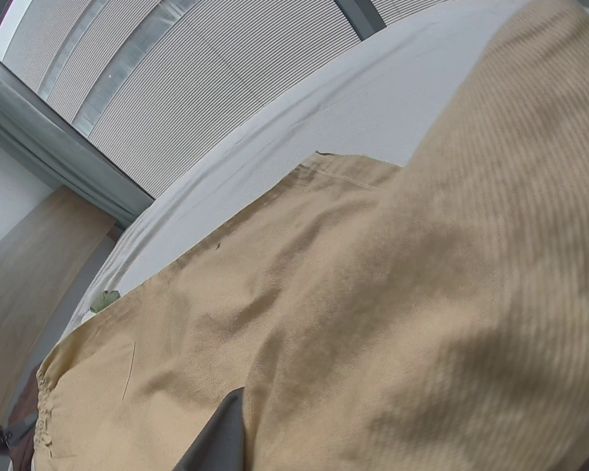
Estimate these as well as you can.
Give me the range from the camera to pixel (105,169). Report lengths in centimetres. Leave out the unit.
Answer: 96.0
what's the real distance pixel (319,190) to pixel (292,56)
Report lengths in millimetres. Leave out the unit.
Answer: 1073
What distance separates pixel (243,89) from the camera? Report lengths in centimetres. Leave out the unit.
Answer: 97.0
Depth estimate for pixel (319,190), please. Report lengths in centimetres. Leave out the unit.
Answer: 16.6
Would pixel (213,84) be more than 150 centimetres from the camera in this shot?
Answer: no
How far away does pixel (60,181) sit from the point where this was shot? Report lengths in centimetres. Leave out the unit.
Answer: 87.5
